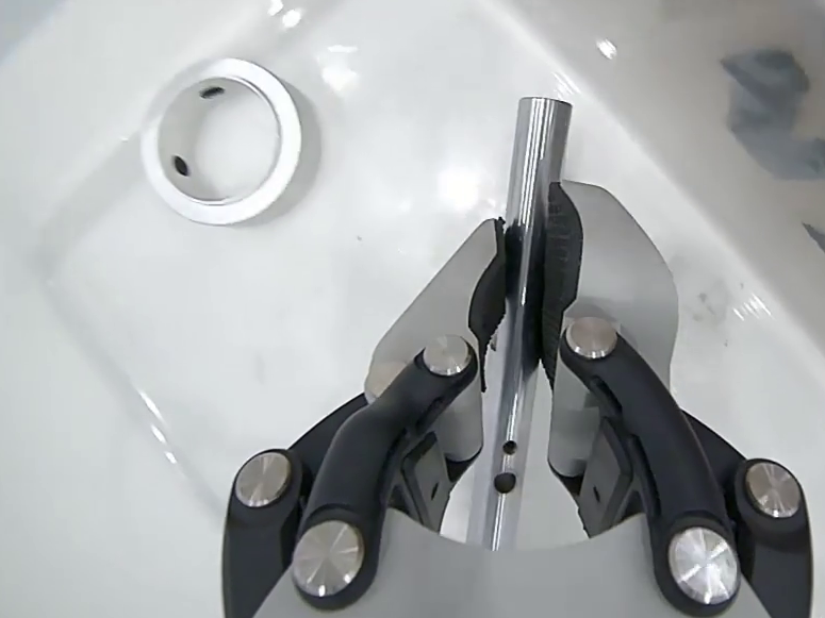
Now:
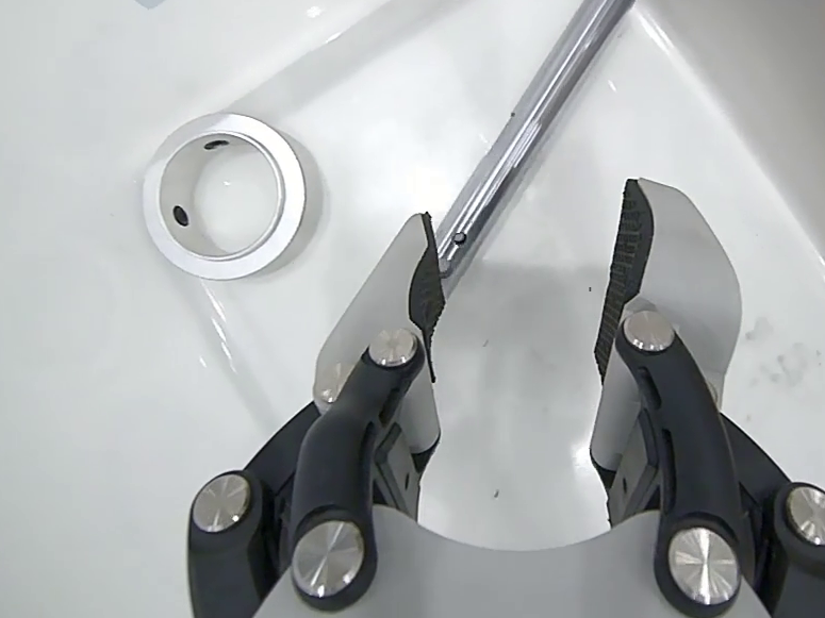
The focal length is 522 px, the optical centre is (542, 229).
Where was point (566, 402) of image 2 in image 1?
hidden
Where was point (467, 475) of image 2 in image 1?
hidden
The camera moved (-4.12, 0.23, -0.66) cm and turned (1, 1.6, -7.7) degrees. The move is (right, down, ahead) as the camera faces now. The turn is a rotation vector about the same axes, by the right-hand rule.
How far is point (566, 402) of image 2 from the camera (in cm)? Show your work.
In image 1: hidden, so can't triangulate
Depth by eye ≈ 16.1 cm
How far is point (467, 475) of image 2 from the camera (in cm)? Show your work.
In image 1: hidden, so can't triangulate
Depth by eye ≈ 16.0 cm
